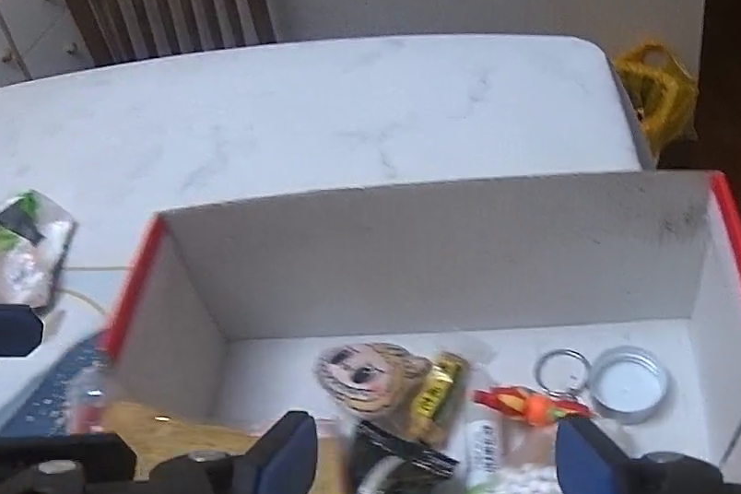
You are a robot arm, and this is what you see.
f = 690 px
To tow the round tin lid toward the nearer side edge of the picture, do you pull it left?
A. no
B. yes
A
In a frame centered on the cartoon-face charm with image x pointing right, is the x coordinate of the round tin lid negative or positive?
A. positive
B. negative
A
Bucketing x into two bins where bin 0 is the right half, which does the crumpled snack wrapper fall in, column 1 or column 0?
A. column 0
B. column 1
B
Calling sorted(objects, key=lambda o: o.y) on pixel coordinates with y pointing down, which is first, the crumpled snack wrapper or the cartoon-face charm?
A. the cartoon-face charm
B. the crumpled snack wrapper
B
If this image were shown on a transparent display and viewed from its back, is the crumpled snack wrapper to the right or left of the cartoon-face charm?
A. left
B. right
B
